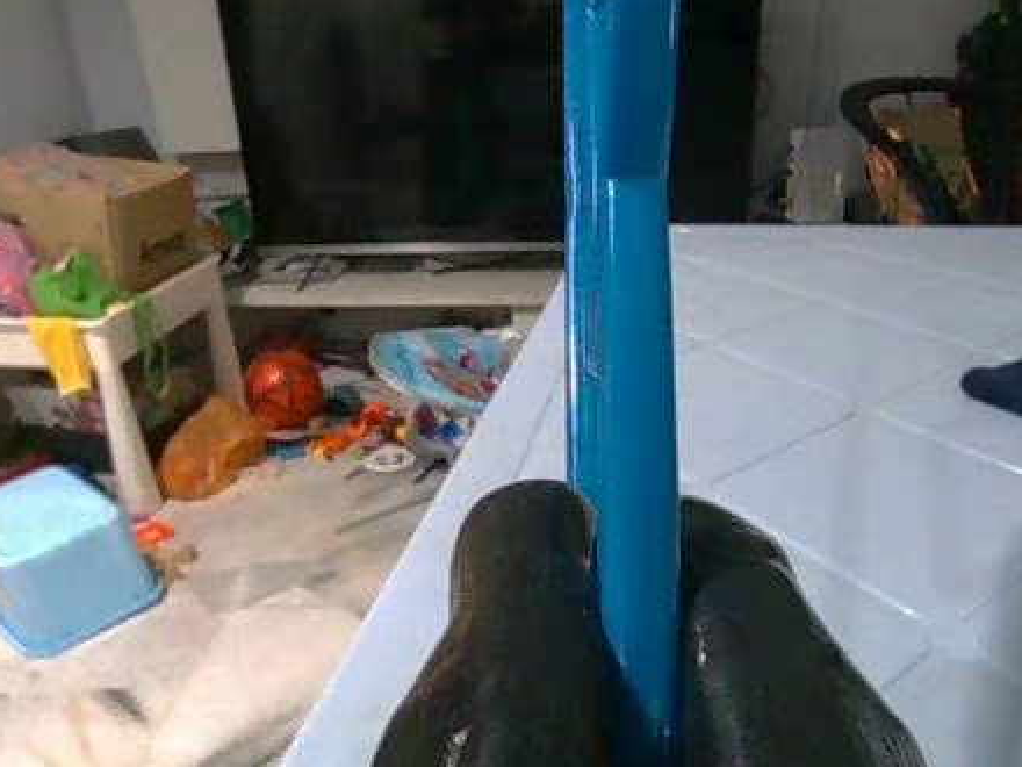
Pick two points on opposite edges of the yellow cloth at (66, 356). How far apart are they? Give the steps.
True size ≈ 13.8 cm
Edges: (47, 317), (84, 392)
Size in pixels = √((84 − 47)² + (392 − 317)²) = 84 px
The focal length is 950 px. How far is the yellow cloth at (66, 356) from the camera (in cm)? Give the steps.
Depth = focal length × true size / size in pixels = 950 × 13.8 / 84 = 156.1 cm
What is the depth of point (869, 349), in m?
0.511
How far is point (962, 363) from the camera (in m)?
0.489
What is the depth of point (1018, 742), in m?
0.242
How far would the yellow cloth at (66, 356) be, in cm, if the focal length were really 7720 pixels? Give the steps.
Depth = focal length × true size / size in pixels = 7720 × 13.8 / 84 = 1268.3 cm
